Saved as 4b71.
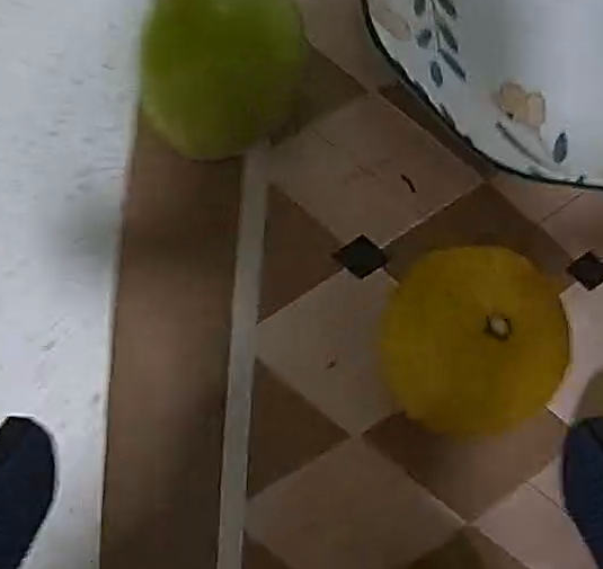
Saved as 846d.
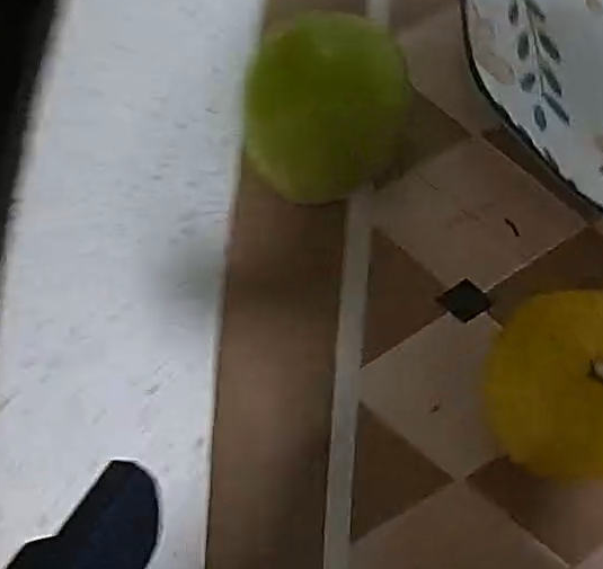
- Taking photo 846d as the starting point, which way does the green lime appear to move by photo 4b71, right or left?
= left
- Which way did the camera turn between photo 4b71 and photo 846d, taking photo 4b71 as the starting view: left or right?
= left
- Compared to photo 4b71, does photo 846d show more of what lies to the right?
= no
